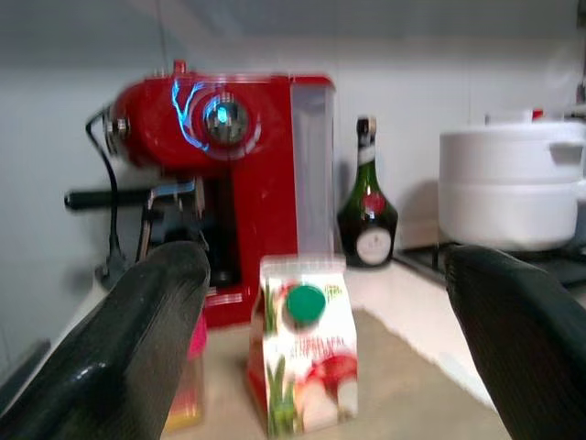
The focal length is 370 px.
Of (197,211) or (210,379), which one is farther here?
(197,211)

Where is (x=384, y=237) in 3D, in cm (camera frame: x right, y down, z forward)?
(14.2, 2.8, 59.9)

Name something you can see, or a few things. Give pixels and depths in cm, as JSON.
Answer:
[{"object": "carton", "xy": [306, 353], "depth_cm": 26.4}]

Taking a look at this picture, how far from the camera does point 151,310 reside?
2.57 inches

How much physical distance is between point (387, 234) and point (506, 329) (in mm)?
538

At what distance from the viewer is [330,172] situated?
47.3cm

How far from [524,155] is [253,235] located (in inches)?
14.74

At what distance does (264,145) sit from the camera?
0.41 m

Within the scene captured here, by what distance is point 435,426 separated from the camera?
0.26m

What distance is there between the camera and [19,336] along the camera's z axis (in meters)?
0.57

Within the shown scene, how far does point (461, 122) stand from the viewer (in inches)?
30.48

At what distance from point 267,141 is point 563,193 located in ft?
1.35

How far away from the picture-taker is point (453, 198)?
1.851 feet

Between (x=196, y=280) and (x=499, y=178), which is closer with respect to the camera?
(x=196, y=280)

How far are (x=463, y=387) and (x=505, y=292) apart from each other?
0.918 ft

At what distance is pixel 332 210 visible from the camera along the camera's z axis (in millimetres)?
498

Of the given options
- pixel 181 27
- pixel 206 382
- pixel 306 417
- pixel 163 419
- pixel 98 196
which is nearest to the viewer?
pixel 163 419

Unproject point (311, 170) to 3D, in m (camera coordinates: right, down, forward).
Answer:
(0.020, -0.059, 0.442)
